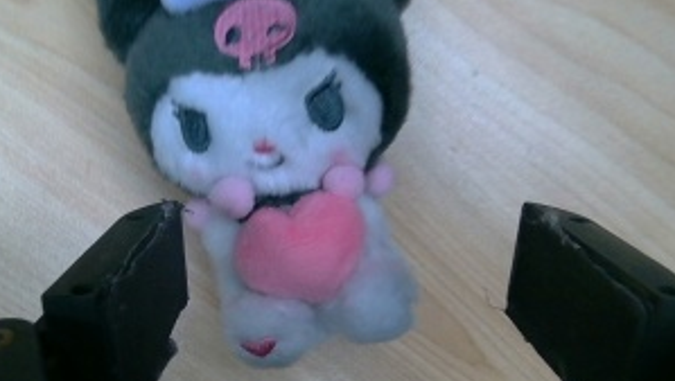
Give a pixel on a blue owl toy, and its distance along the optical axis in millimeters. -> no blue owl toy in this image
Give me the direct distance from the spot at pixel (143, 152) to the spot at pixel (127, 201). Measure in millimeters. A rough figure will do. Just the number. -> 16
